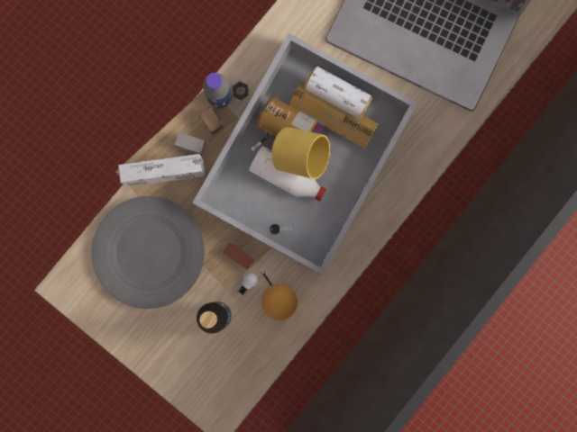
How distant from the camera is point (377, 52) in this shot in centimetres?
195.2

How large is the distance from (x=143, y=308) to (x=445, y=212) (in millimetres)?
1131

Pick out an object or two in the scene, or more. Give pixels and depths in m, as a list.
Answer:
- bottle [284, 178]: 1.882 m
- mug [297, 152]: 1.780 m

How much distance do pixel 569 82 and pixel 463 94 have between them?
0.913 meters

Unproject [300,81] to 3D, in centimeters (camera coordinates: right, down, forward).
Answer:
(2.6, -28.5, 195.5)

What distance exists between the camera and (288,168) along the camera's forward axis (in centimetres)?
180.7

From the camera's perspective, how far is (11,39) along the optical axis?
2.748 metres

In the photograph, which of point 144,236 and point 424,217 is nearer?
point 144,236

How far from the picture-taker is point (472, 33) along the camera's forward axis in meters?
1.956

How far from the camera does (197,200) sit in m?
1.862

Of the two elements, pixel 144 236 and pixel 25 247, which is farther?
pixel 25 247

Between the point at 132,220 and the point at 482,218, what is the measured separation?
2.861 ft

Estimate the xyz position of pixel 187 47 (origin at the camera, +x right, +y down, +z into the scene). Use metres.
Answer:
(-0.302, -0.503, 2.749)

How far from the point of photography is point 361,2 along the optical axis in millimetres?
1960

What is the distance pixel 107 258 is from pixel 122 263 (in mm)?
31

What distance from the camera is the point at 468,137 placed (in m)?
1.952

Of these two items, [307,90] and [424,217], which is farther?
[424,217]

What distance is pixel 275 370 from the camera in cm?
191.2
